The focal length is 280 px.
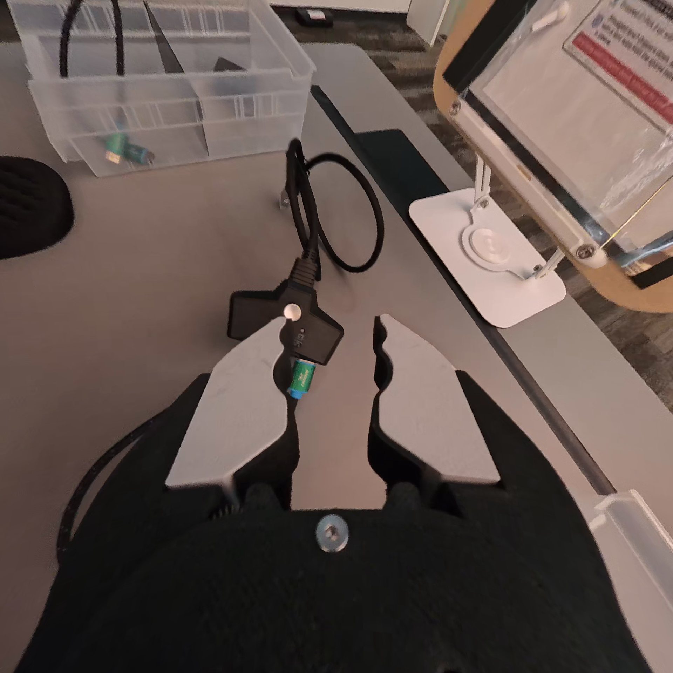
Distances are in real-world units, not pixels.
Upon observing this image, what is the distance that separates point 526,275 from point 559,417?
0.196 meters

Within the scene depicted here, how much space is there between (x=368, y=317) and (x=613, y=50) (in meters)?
0.284

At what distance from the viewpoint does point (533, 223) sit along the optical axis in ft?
5.503

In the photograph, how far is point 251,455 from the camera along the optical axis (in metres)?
0.067

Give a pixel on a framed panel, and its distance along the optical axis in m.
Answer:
(564,109), 0.237 m

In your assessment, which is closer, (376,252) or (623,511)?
(623,511)

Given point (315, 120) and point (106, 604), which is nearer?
point (106, 604)

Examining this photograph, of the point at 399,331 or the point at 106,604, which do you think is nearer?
the point at 106,604

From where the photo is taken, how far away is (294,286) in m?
0.238

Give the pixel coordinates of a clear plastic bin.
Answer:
(255, 94)

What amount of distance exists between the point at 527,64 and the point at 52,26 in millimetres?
543

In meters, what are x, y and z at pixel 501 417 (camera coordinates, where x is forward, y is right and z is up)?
(0.077, 0.045, -0.022)

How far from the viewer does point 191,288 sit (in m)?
0.303

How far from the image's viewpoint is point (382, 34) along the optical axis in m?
2.387

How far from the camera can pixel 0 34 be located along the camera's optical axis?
1.466m

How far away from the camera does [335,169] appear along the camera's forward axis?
1.397ft

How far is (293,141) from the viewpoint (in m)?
0.244

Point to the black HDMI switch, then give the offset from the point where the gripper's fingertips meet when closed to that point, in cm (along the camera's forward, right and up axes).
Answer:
(317, 338), offset (10.2, -1.6, -0.9)

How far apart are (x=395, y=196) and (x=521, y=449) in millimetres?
435

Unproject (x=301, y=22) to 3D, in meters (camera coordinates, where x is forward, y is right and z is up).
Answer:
(2.141, -0.262, 2.380)
